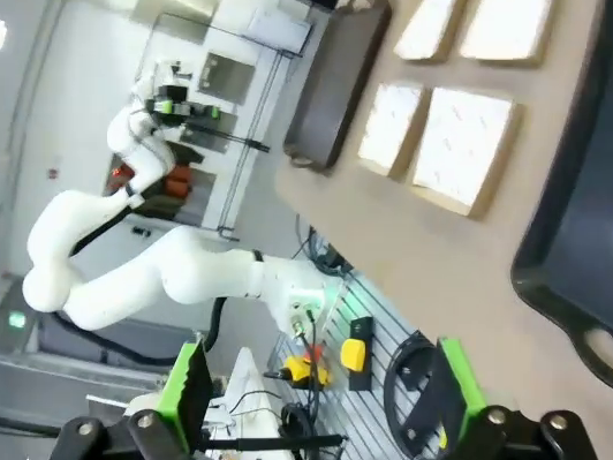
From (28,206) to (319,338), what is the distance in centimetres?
392.6

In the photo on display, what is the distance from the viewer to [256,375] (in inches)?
43.83

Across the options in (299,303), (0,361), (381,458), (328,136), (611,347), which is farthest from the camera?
(0,361)

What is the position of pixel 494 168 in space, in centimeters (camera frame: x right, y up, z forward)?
(20.8, 6.8, 42.7)

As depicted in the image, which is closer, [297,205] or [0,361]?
[297,205]

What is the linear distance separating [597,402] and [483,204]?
0.814 feet

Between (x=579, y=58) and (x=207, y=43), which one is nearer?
(x=579, y=58)

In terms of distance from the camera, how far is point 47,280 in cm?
75.6

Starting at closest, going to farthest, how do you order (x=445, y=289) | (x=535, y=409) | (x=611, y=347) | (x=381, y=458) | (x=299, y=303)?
1. (x=611, y=347)
2. (x=535, y=409)
3. (x=445, y=289)
4. (x=381, y=458)
5. (x=299, y=303)

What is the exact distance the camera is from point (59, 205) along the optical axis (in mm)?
798

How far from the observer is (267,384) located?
1.04m

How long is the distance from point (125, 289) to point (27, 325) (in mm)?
3756

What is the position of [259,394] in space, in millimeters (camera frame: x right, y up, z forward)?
(-125, -440, 1052)

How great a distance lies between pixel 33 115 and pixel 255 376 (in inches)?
143.75

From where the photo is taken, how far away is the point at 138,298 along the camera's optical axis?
834 mm

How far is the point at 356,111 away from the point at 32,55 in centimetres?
358.1

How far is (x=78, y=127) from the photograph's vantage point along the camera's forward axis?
11.627 ft

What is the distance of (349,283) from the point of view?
36.58 inches

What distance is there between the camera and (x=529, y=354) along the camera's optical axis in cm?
34.4

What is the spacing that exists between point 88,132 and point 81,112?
20.7 cm

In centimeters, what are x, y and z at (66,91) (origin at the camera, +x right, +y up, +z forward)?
(-229.3, 132.1, 337.6)

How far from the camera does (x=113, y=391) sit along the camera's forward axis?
10.913 feet

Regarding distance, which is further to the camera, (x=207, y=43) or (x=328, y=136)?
(x=207, y=43)
